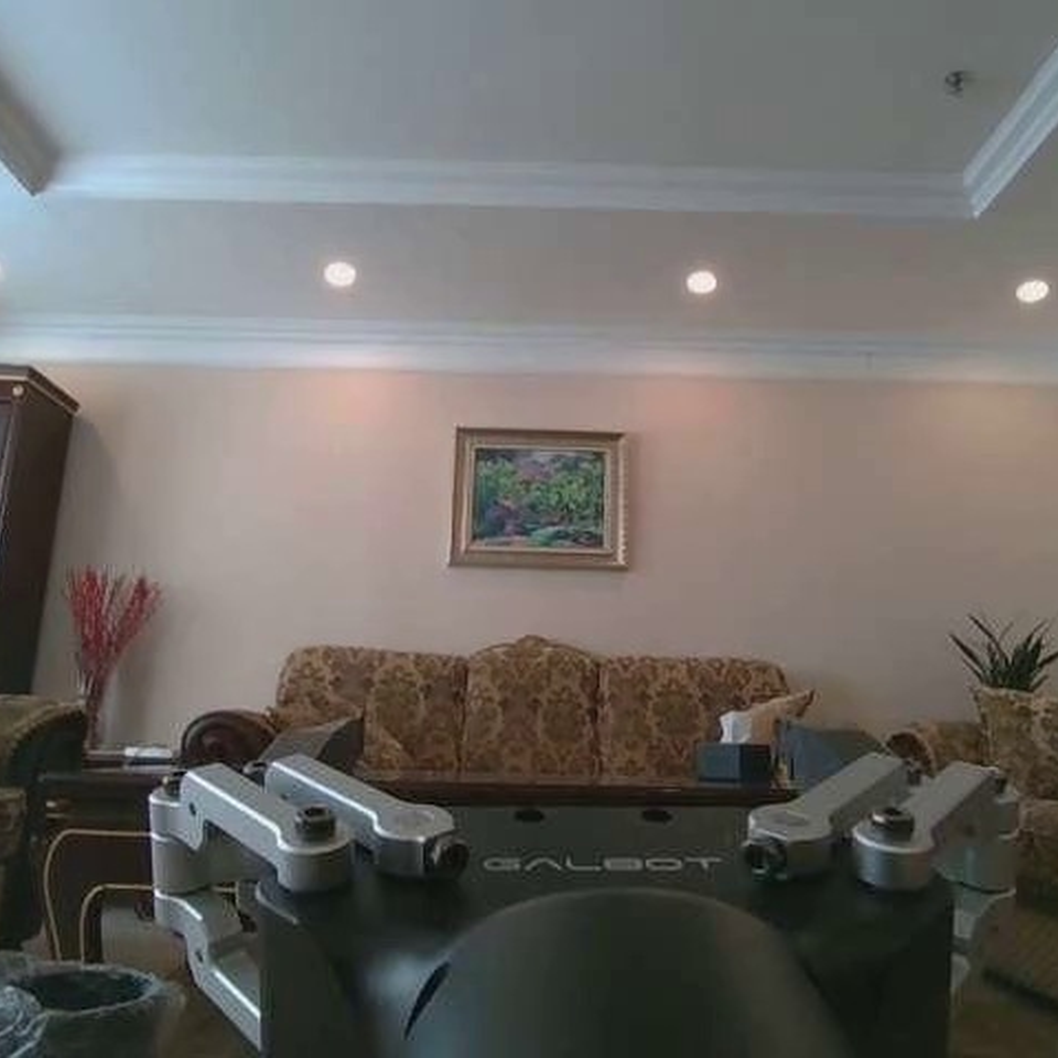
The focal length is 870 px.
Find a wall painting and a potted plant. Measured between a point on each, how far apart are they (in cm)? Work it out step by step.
Wall painting: at (538, 494), depth: about 386.2 cm
Potted plant: at (1015, 657), depth: about 340.5 cm
Offset across the image: about 200.6 cm
Depth offset = 386.2 - 340.5 = 45.7 cm
Distance = sqrt(offset across the image^2 + depth offset^2) = sqrt(200.6^2 + 45.7^2) = 205.7 cm
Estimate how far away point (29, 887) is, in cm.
199.5
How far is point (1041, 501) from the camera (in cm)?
388.1
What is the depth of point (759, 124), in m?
2.867
